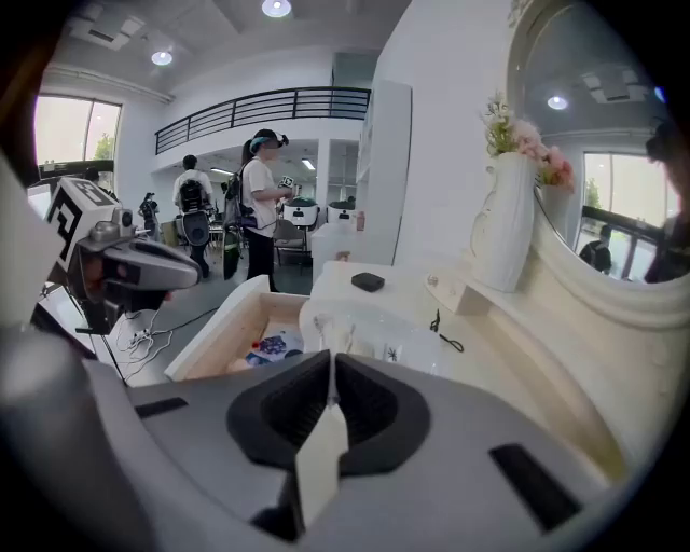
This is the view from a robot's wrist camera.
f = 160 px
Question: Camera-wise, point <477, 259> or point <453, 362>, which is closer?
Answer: point <453, 362>

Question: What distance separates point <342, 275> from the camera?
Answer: approx. 466 mm

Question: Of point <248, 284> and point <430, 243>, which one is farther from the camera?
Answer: point <430, 243>

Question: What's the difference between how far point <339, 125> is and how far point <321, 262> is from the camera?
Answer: approx. 1214 mm

